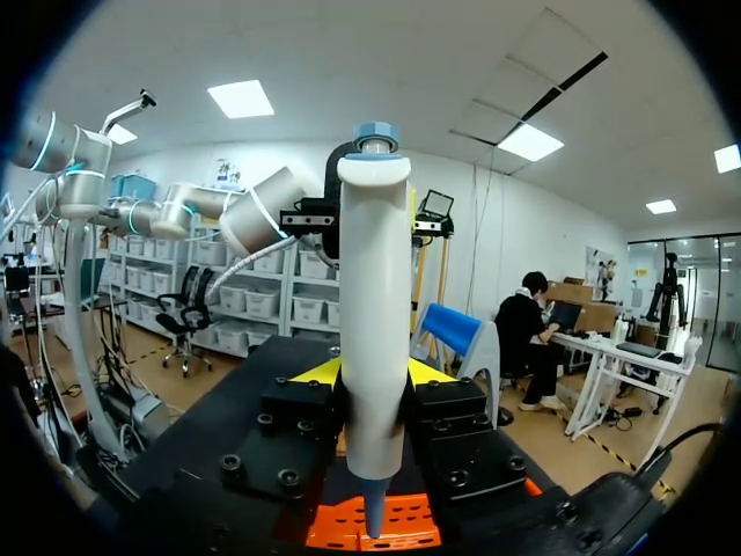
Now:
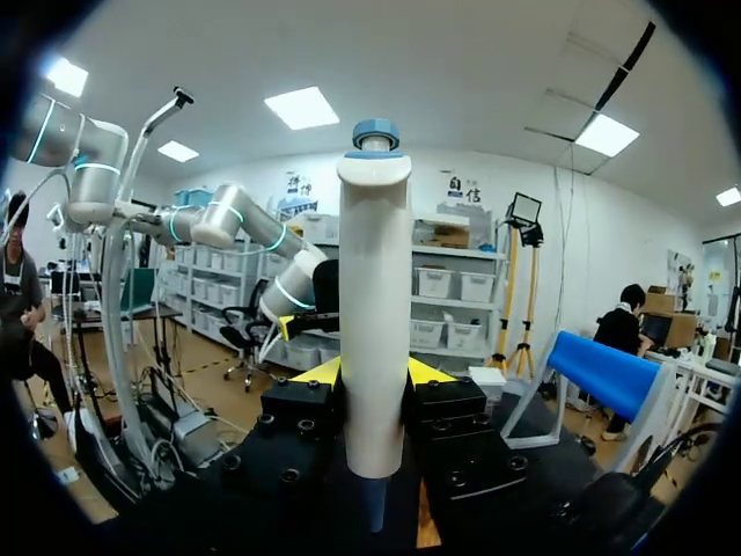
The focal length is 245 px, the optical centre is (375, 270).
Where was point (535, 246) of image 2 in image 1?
[446, 237]
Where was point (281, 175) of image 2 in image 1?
[213, 162]
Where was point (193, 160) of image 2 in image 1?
[130, 143]
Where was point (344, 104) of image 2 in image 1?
[280, 98]
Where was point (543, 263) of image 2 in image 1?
[454, 253]
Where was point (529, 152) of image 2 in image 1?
[450, 152]
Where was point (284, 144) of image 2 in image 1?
[218, 131]
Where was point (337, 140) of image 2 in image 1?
[270, 131]
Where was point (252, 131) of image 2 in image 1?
[191, 117]
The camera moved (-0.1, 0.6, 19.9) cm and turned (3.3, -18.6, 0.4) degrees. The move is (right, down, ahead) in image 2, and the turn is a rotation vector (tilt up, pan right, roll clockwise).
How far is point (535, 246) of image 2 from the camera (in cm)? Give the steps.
Same point in image 1: (446, 237)
Lens distortion: too large to triangulate
Estimated depth ≈ 181.2 cm
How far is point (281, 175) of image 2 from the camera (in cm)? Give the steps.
Same point in image 1: (213, 162)
Lens distortion: too large to triangulate
Estimated depth ≈ 298.8 cm
